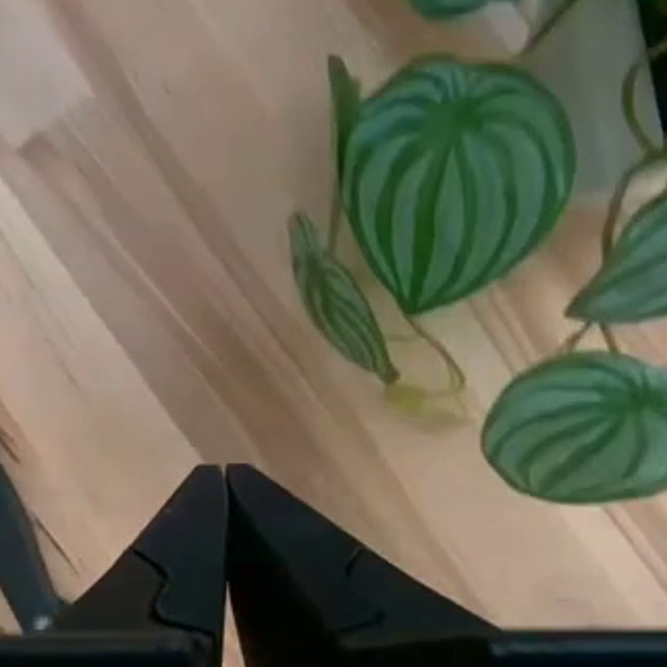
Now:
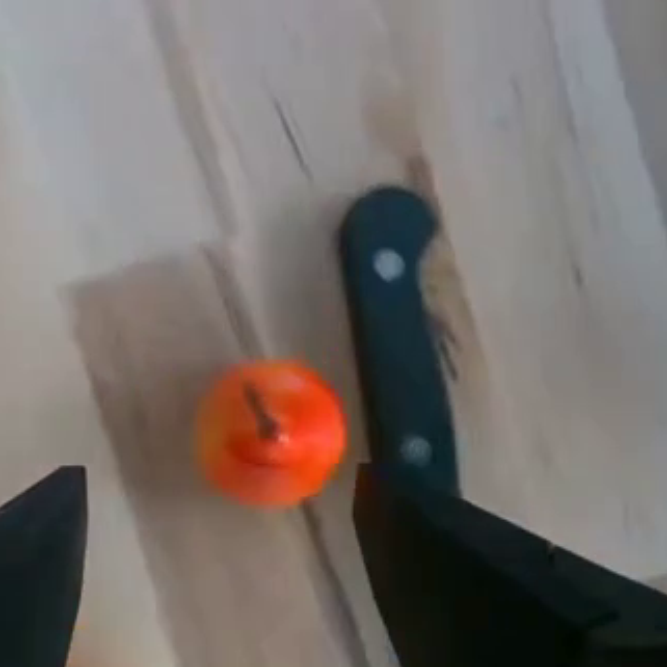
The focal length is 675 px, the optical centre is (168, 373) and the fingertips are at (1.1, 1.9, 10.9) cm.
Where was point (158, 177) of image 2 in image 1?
out of view
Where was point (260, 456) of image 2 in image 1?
out of view
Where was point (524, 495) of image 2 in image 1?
[87, 522]
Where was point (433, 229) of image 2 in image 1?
out of view
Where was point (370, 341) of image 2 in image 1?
out of view
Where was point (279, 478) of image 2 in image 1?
out of view
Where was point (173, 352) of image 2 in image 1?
out of view
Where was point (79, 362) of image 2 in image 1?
out of view
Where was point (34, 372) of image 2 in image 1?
out of view
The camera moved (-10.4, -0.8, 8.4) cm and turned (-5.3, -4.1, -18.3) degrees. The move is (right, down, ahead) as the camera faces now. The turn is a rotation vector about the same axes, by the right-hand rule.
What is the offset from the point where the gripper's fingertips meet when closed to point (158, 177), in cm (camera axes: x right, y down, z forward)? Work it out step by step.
Match in image 1: out of view, so can't triangulate
Depth ~ 15.8 cm
Right of the camera = (x - centre x) * depth / focal length = (158 - 168) * 15.8 / 675 = -0.2 cm
Down from the camera = (y - centre y) * depth / focal length = (177 - 373) * 15.8 / 675 = -4.6 cm
From the fingertips = (right, down, depth) - fingertips = (-0.2, -4.6, 15.8) - (1.1, 1.9, 10.9) = (-1.3, -6.5, 4.9) cm
Between the fingers? no
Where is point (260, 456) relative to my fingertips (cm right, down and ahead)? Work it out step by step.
Match in image 1: out of view, so can't triangulate
Depth ~ 12.6 cm
Right of the camera = (x - centre x) * depth / focal length = (260 - 168) * 12.6 / 675 = 1.7 cm
Down from the camera = (y - centre y) * depth / focal length = (456 - 373) * 12.6 / 675 = 1.5 cm
From the fingertips = (right, down, depth) - fingertips = (1.7, 1.5, 12.6) - (1.1, 1.9, 10.9) = (0.6, -0.4, 1.7) cm
Between the fingers? no
